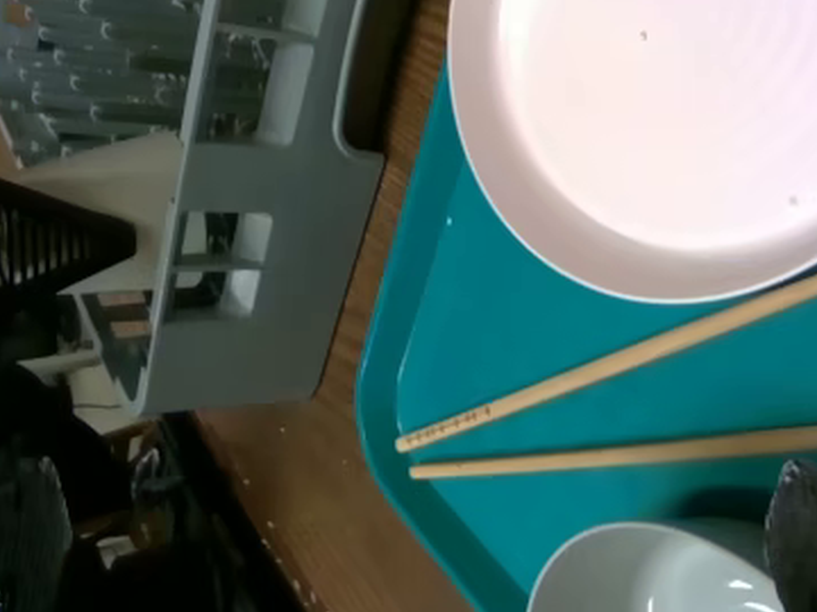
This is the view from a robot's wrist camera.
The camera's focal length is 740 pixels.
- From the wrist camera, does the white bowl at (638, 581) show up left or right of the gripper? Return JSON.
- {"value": "right"}
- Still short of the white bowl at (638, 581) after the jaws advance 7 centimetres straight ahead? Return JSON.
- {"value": true}
